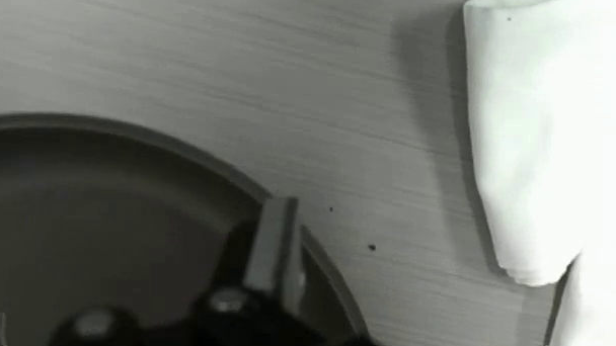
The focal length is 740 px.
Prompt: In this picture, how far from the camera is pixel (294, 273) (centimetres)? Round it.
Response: 13 centimetres

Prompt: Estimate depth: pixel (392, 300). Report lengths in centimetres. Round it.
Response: 42 centimetres

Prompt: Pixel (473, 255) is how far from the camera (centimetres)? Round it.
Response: 42 centimetres

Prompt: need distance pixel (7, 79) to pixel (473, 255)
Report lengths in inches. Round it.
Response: 11 inches

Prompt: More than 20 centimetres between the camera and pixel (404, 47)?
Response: yes

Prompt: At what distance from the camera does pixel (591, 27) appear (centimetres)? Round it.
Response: 38 centimetres

